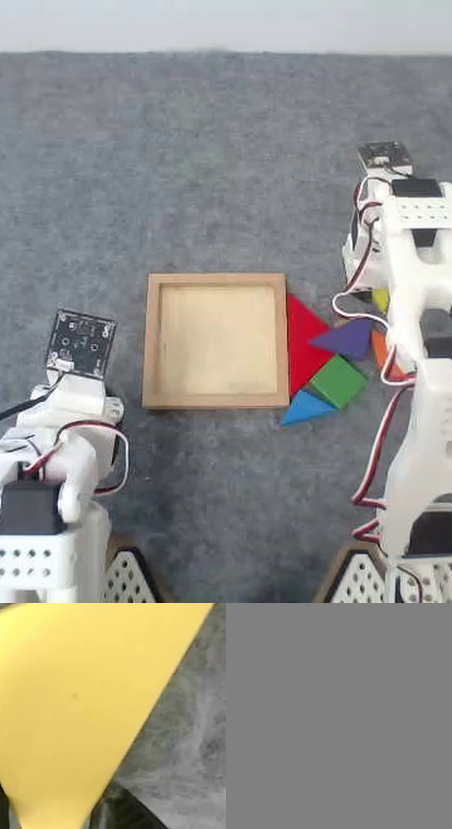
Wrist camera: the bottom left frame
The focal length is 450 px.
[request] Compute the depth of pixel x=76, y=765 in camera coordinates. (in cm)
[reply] 11 cm
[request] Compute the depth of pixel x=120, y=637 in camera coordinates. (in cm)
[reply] 10 cm
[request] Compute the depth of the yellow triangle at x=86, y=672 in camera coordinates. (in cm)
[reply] 10 cm
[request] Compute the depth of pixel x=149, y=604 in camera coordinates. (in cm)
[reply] 9 cm
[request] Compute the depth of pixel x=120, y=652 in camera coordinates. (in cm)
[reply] 10 cm
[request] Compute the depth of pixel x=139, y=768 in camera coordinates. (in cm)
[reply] 12 cm
